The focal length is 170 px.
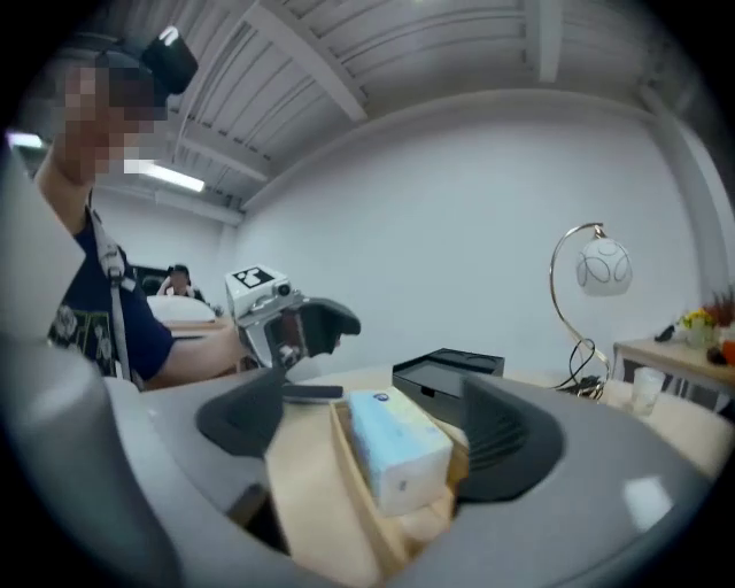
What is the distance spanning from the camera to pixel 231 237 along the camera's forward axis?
3.135 m

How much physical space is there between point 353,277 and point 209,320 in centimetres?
127.3

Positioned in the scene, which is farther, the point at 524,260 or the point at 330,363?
the point at 330,363

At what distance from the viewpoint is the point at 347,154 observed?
1.450 meters

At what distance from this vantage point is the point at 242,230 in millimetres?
2825

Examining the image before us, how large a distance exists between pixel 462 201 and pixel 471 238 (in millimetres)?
243

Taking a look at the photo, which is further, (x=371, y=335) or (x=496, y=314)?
(x=371, y=335)

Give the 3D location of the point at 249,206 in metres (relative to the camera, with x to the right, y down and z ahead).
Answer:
(-2.309, -1.670, 2.779)

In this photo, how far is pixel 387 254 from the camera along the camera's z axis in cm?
116.7

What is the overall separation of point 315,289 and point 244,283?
135.2cm

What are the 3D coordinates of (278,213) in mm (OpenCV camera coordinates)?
(-1209, -1060, 2054)

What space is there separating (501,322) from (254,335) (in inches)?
40.58

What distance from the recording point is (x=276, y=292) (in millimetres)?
237

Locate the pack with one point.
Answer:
[397, 441]

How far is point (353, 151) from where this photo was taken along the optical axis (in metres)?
1.413

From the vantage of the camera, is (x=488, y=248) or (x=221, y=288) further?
(x=221, y=288)

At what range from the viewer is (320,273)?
150.9 centimetres

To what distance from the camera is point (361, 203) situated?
4.316 feet
